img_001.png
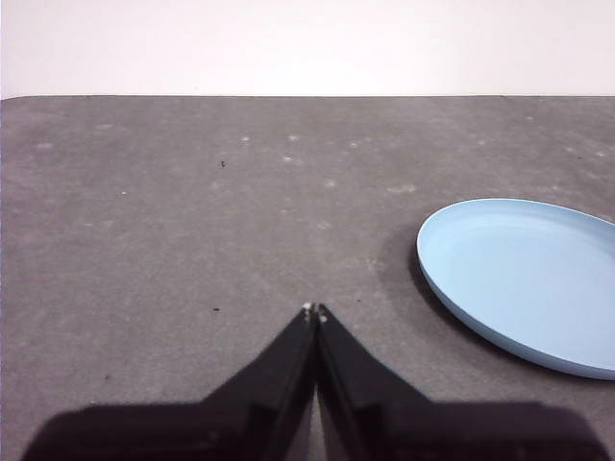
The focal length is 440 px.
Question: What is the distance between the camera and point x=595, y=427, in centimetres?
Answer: 23.7 centimeters

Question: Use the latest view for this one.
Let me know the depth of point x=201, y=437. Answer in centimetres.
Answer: 5.2 centimeters

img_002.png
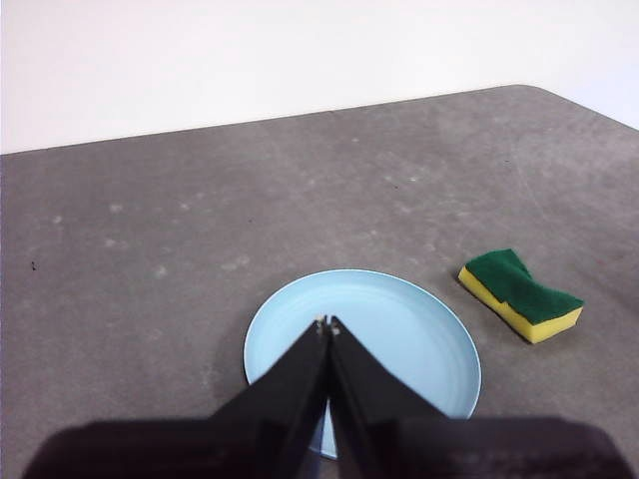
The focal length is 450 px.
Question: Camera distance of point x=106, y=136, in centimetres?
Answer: 71.3 centimeters

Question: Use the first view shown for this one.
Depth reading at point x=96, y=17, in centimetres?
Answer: 65.8 centimeters

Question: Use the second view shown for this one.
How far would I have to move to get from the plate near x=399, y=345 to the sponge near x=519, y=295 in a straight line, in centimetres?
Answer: 13.8 centimeters

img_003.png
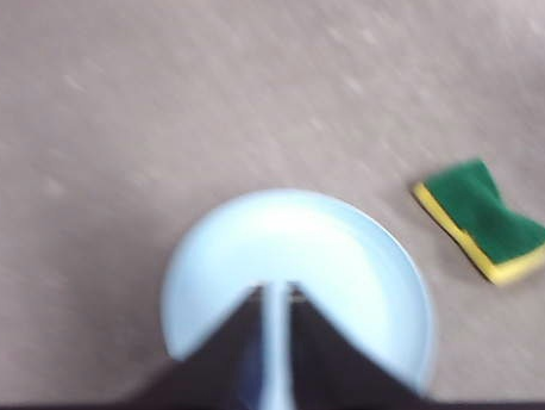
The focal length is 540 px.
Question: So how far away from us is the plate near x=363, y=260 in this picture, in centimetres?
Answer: 45.4 centimeters

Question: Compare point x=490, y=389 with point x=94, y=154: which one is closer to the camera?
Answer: point x=490, y=389

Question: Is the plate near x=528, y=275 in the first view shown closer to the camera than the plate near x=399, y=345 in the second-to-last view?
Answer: yes

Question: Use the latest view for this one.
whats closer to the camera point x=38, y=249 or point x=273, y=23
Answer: point x=38, y=249

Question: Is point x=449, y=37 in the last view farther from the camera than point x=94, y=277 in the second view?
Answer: yes

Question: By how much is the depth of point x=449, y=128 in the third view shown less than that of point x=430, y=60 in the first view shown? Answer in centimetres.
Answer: 20.6 centimeters

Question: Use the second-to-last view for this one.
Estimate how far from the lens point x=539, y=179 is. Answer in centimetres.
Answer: 71.9 centimeters

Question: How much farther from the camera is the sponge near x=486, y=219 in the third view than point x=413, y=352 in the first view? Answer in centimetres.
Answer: 19.0 centimeters

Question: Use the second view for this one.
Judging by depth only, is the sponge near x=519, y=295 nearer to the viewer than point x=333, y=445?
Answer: no

